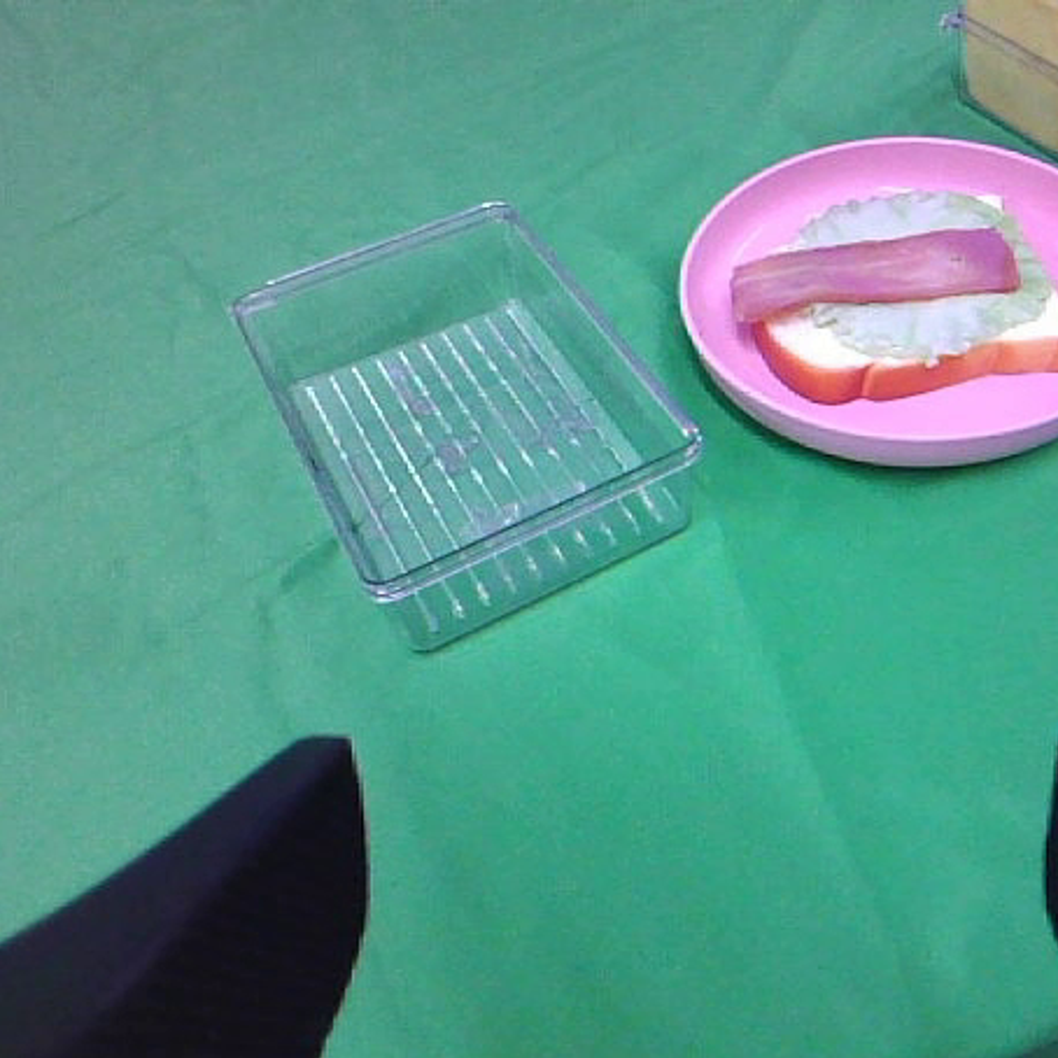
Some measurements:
**camera to the open-faced sandwich @ [910, 292] distance pls
(in inches)**
19.9

**What's the open-faced sandwich @ [910, 292]'s width? (in inches)**
5.4

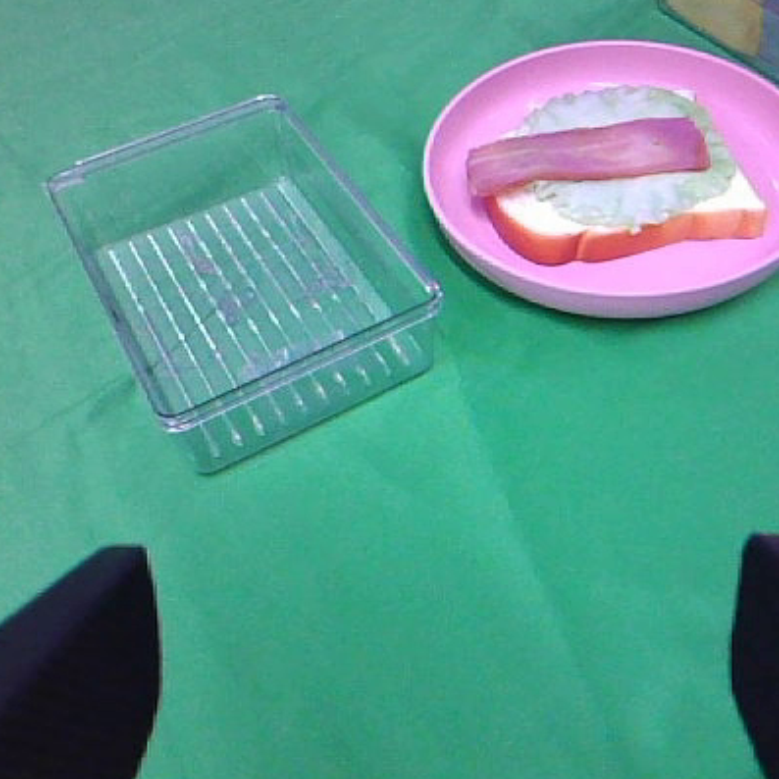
**camera to the open-faced sandwich @ [613, 171] distance pls
(in inches)**
19.9

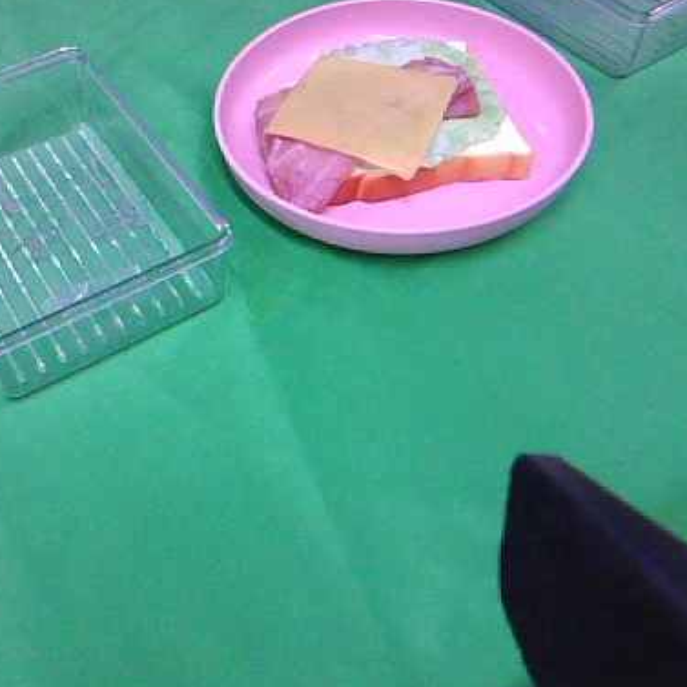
**camera to the open-faced sandwich @ [394, 117] distance pls
(in inches)**
19.8

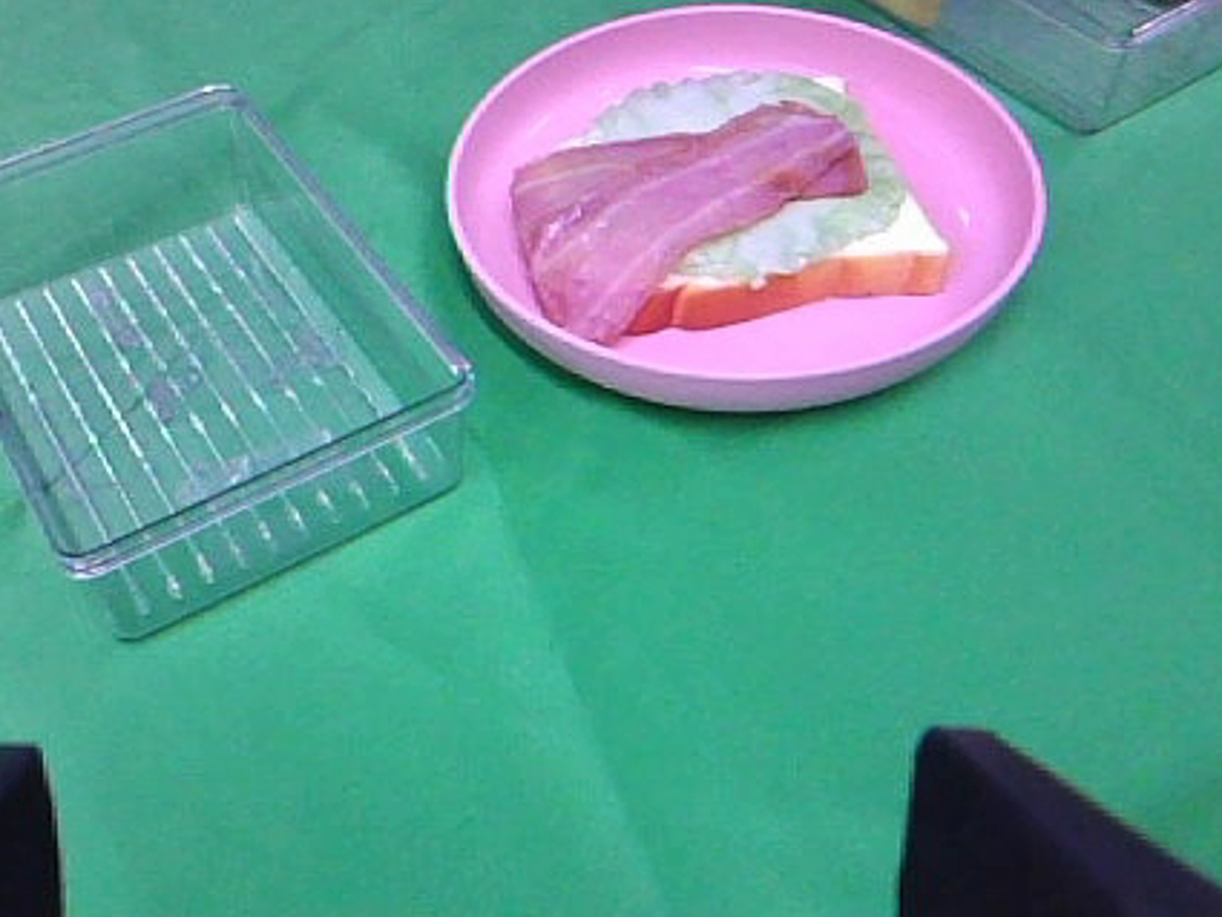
**camera to the open-faced sandwich @ [731, 196] distance pls
(in inches)**
19.8

